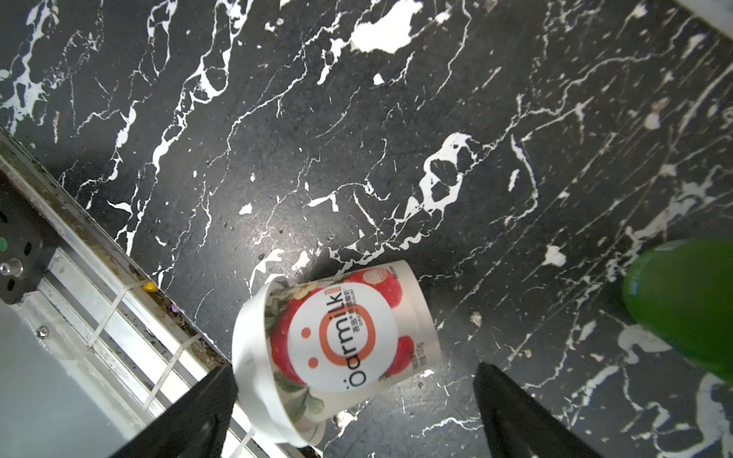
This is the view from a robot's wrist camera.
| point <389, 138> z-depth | 14.9 cm. |
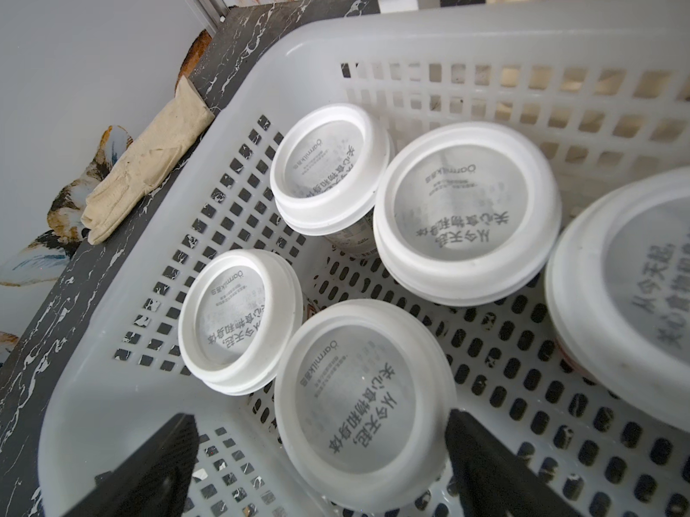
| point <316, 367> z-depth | 12.2 cm. |
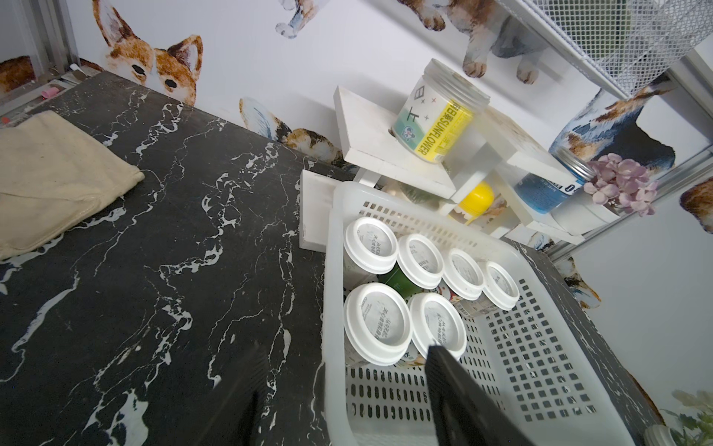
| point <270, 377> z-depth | 24.0 cm. |
